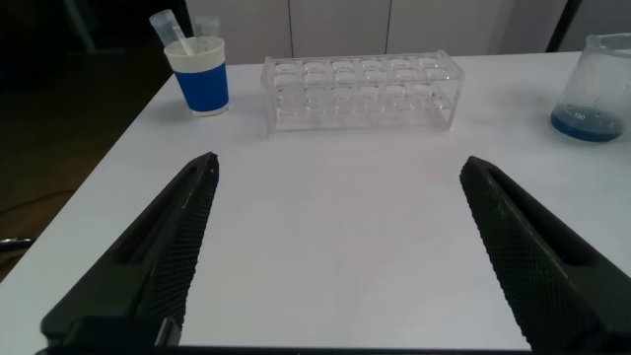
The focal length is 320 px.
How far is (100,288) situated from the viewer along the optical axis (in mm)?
66

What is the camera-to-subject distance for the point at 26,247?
1.10m

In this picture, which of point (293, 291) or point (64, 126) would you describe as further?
point (64, 126)

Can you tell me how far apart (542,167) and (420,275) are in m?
0.21

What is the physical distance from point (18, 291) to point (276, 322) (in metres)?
0.22

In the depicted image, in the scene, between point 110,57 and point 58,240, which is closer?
point 58,240

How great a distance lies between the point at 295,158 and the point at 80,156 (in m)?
1.88

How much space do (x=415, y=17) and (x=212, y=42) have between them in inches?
40.56

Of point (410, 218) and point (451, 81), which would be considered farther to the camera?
point (451, 81)

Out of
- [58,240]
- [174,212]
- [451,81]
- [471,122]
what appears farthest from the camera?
[471,122]

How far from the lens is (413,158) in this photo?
0.37m

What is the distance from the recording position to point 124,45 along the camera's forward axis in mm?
3046

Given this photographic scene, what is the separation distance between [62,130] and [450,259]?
240.9 cm

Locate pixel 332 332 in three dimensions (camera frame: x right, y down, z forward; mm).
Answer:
(16, 111, 225)

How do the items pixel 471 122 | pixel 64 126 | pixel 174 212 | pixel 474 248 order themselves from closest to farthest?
pixel 174 212
pixel 474 248
pixel 471 122
pixel 64 126

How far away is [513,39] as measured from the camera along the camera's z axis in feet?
3.99

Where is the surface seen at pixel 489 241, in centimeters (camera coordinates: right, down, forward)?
(5.7, 2.0, 10.0)

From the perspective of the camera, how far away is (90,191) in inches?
13.62

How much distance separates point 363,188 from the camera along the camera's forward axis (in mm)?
332

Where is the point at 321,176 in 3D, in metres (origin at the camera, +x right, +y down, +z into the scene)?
(0.013, 0.000, 0.349)

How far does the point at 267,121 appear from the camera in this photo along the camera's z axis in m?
0.44

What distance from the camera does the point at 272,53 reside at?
4.333 ft

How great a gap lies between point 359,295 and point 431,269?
64 millimetres
